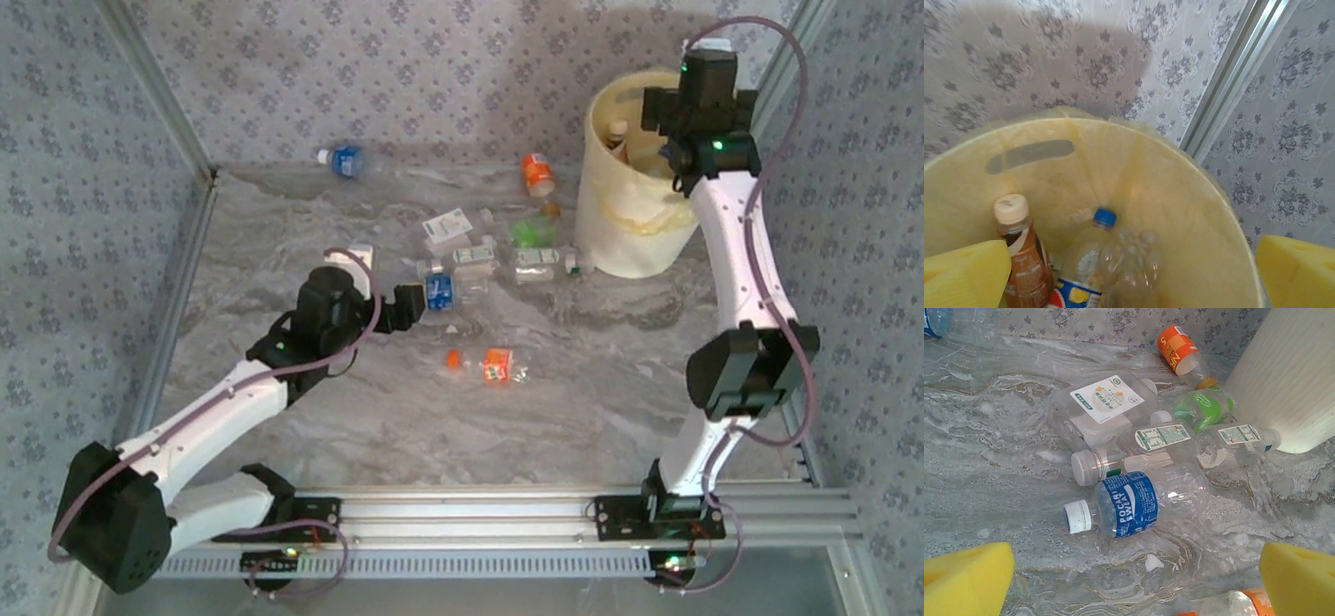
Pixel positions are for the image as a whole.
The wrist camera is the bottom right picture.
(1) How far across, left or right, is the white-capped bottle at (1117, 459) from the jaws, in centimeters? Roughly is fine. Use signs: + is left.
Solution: +2
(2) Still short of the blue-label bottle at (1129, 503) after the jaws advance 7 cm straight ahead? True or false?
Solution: True
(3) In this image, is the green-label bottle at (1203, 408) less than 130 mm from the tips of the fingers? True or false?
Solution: False
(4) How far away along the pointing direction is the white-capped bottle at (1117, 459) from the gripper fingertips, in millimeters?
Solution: 196
